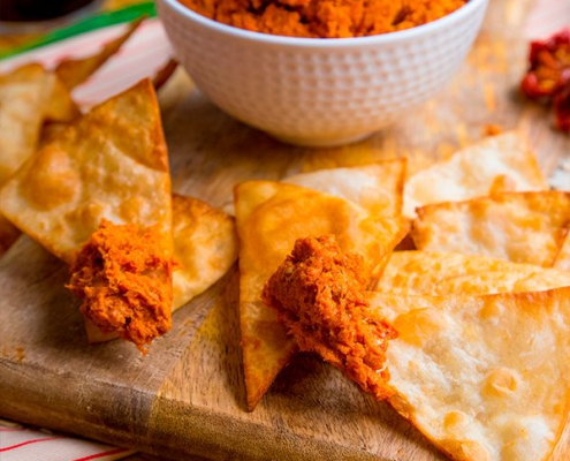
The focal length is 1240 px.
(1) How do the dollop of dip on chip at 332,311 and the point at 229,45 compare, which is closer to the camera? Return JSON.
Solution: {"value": "dollop of dip on chip at 332,311"}
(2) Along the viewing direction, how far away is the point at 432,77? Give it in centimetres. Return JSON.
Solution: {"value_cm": 49.5}
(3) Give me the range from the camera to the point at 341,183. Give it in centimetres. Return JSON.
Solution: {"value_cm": 47.2}
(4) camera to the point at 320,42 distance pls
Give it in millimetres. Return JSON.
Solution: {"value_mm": 460}
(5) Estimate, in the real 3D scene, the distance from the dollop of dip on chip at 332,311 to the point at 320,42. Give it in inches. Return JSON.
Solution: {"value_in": 4.6}
